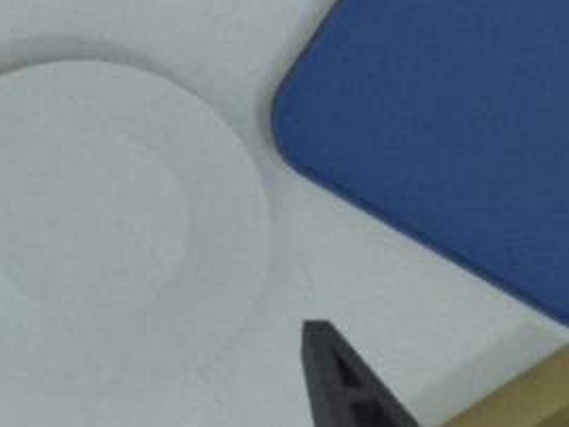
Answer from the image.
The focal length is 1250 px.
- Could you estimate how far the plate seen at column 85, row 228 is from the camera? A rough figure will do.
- About 554 mm
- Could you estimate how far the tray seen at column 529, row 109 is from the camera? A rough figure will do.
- About 548 mm
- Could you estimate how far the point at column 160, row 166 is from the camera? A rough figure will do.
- About 545 mm
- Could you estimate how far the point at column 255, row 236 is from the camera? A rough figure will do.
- About 550 mm
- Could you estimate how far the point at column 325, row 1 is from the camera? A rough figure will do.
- About 524 mm
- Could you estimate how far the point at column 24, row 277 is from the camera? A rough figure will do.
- About 562 mm
